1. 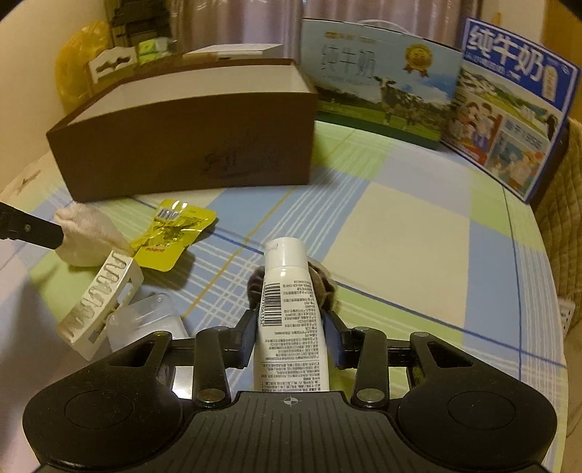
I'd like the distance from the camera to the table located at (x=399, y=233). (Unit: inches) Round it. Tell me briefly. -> The camera is 11 inches from the table located at (x=399, y=233).
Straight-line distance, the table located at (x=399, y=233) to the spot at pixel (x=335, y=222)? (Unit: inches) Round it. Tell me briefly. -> About 3 inches apart.
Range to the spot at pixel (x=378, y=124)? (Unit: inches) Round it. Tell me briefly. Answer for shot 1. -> 17 inches, roughly.
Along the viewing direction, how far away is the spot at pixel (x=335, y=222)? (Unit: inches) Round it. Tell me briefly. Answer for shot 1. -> I'd say 11 inches.
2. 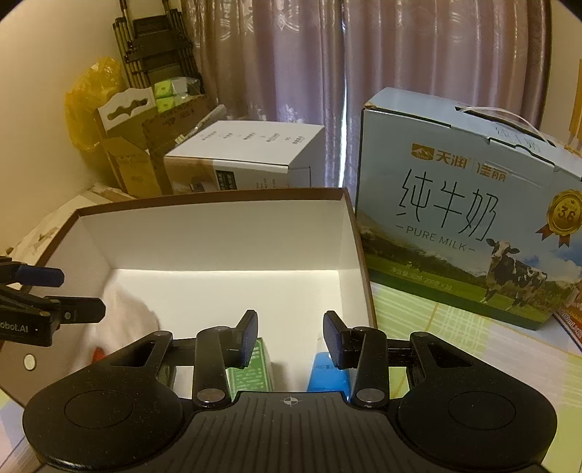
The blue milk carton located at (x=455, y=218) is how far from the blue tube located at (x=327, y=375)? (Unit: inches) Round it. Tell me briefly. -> They're about 7 inches apart.
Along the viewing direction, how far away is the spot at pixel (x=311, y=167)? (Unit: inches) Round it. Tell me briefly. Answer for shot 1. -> 14 inches.
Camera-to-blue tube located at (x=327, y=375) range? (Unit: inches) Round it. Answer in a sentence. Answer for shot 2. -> The camera is 8 inches from the blue tube located at (x=327, y=375).
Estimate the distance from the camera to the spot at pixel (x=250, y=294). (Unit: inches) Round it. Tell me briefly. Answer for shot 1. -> Maybe 8 inches.
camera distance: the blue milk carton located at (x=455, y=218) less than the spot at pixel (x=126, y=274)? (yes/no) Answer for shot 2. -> yes
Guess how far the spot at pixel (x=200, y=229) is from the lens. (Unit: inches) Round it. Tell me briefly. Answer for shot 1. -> Close to 10 inches.
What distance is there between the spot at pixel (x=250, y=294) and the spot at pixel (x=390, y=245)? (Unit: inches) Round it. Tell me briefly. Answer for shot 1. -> The distance is about 6 inches.
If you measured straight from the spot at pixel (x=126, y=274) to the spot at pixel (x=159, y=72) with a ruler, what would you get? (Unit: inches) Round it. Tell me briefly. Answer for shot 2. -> They're about 59 inches apart.
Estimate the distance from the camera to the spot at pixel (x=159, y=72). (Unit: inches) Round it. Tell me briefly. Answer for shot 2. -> Roughly 48 inches.
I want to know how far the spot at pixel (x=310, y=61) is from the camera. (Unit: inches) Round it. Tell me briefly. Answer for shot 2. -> I'd say 41 inches.
